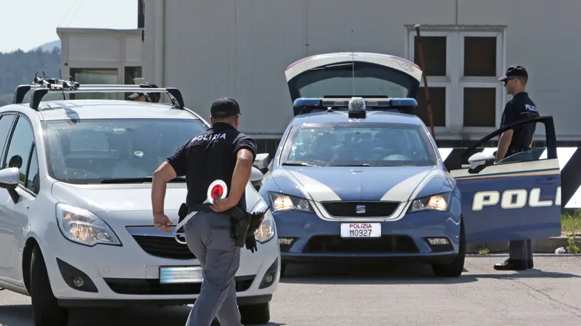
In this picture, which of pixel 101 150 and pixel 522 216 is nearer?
pixel 101 150

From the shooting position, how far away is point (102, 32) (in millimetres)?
47374

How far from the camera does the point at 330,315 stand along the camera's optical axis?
17.1 meters

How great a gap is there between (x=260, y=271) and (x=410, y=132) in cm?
863

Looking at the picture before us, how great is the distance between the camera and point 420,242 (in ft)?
69.1

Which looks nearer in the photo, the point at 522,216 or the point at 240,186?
the point at 240,186

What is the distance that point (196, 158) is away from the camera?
42.5 feet

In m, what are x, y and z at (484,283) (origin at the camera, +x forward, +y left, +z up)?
(20.94, -1.74, -1.08)

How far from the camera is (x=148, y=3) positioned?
121 ft

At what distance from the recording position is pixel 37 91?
58.4ft

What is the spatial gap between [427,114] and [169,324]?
68.9ft

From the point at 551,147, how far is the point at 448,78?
14.3m

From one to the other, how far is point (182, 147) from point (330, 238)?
8.10 meters

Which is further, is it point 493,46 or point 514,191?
point 493,46

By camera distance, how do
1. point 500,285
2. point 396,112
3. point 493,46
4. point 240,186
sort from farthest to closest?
point 493,46 > point 396,112 > point 500,285 > point 240,186

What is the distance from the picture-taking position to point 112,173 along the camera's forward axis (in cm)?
1675

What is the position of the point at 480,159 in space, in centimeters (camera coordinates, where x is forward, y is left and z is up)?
(2272, -185, 4)

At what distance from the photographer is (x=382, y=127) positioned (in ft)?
78.8

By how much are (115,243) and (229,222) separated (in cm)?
241

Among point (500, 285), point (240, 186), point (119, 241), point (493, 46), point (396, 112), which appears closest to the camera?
point (240, 186)

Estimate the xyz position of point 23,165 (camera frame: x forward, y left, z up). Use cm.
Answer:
(1725, 198, -2)

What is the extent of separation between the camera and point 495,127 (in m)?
37.4

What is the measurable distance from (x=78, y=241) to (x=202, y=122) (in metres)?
3.43
